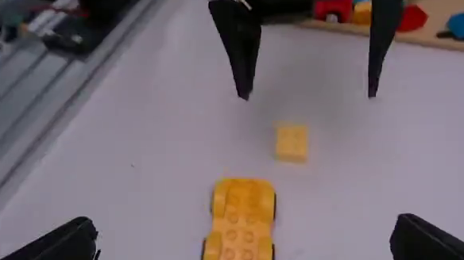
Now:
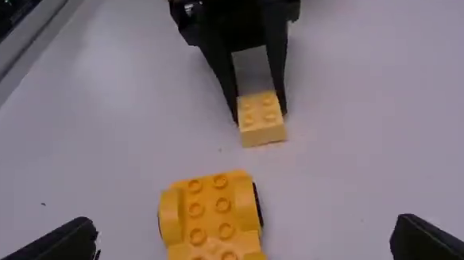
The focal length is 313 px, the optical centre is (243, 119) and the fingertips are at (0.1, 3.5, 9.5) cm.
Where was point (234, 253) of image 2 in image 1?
[253, 233]
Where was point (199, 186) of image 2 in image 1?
[239, 185]
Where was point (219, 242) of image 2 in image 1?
[245, 224]
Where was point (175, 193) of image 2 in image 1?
[226, 184]
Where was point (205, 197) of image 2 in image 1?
[242, 193]
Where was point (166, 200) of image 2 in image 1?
[219, 187]
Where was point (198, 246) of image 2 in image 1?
[232, 223]
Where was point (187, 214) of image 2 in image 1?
[229, 201]
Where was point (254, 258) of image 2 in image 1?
[265, 239]
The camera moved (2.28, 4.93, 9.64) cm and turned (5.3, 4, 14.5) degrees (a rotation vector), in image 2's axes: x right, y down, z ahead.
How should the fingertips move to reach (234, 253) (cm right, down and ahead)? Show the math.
In image 1: (253, 233)
Lens distortion: small
With the camera's turn undone = (253, 233) rotated by (-5.3, -4, -14.5) degrees = (264, 263)
Parallax in x = 264 - 234 = 30 px
Pixels from centre = 264 - 243 = 21 px
Depth = (focal length * move right - pixels from centre * move ahead) / parallax = (313 * 2.28 - 21 * 9.64) / 30 = (713.64 - 202.44) / 30 = 511.2 / 30 = 17.0 cm
Right of the camera = (x - centre x) * depth / focal length = (234 - 243) * 17.0 / 313 = -0.5 cm
Down from the camera = (y - centre y) * depth / focal length = (253 - 119) * 17.0 / 313 = 7.3 cm
From the fingertips = (right, down, depth) - fingertips = (-0.5, 7.3, 17.0) - (0.1, 3.5, 9.5) = (-0.6, 3.8, 7.5) cm
Between the fingers? no
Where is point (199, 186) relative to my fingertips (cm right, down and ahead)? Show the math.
In image 1: (239, 185)
Lens distortion: small
With the camera's turn undone = (239, 185) rotated by (-5.3, -4, -14.5) degrees = (238, 217)
Parallax in x = 238 - 199 = 39 px
Pixels from centre = 238 - 243 = -5 px
Depth = (focal length * move right - pixels from centre * move ahead) / parallax = (313 * 2.28 - (-5) * 9.64) / 39 = (713.64 - (-48.2)) / 39 = 761.84 / 39 = 19.5 cm
Right of the camera = (x - centre x) * depth / focal length = (199 - 243) * 19.5 / 313 = -2.7 cm
Down from the camera = (y - centre y) * depth / focal length = (186 - 119) * 19.5 / 313 = 4.2 cm
From the fingertips = (right, down, depth) - fingertips = (-2.7, 4.2, 19.5) - (0.1, 3.5, 9.5) = (-2.8, 0.7, 10.0) cm
Between the fingers? no
